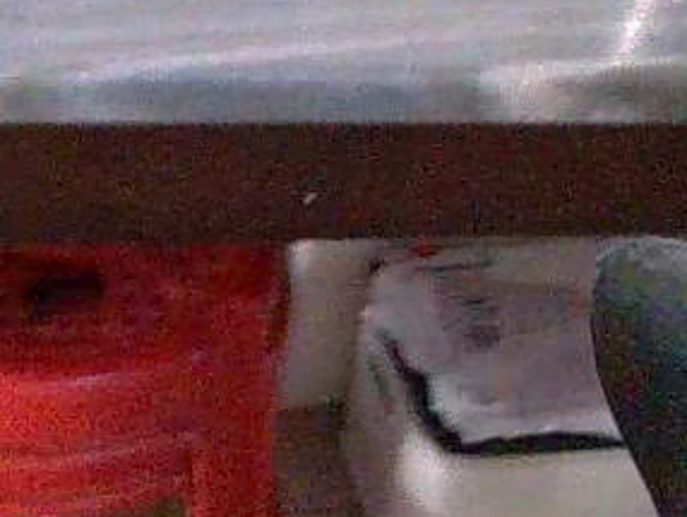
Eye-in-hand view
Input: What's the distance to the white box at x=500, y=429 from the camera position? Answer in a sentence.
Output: It's about 85.0 centimetres away.
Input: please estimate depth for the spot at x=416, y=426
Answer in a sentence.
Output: It's 85.0 centimetres away.
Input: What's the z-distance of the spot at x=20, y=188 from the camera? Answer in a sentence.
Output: That's 28.2 centimetres.
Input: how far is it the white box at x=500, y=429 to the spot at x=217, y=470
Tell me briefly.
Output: Around 31.8 centimetres.
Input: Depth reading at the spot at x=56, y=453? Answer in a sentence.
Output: It's 55.7 centimetres away.
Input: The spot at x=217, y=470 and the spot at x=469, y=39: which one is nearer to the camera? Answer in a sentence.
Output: The spot at x=469, y=39 is the nearer one.
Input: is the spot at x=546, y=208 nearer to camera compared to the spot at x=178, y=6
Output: no
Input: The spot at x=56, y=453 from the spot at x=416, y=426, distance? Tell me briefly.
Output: ~37.2 centimetres
